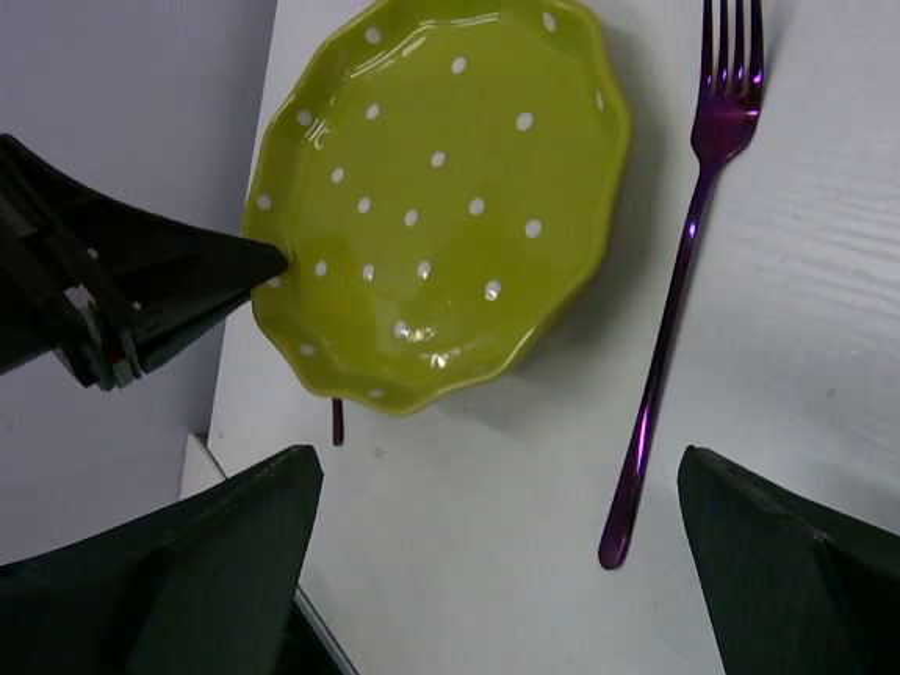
1. Relative to the gripper, how far over to the left or right is the yellow-green dotted plate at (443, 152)? Report lengths in centimetres. Positive means right.
-2.5
2. sideways offset the purple fork at (728, 108) vs gripper
Report lengths in centimetres. Use signs: + is right.
7.9
3. What distance along the pointing axis separates the jaws from the yellow-green dotted plate? Report lengths in centimetres.
17.7
